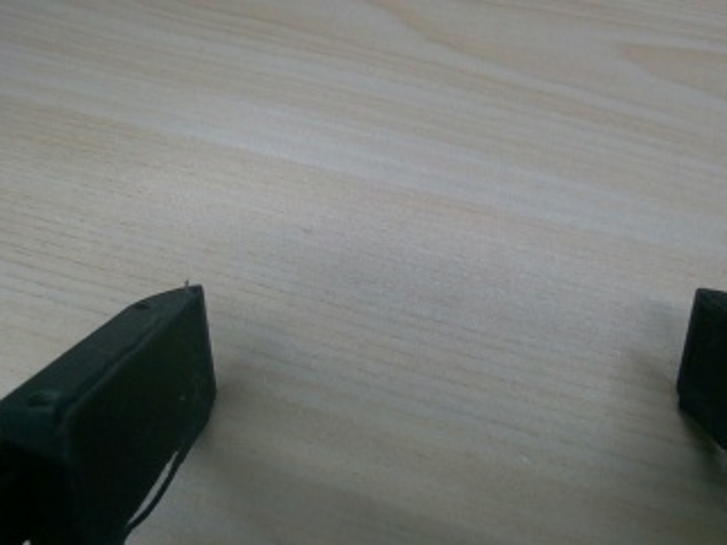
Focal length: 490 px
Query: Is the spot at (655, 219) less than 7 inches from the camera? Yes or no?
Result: Yes.
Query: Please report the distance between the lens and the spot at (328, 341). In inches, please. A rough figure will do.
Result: 4
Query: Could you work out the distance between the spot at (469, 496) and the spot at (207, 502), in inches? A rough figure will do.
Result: 2
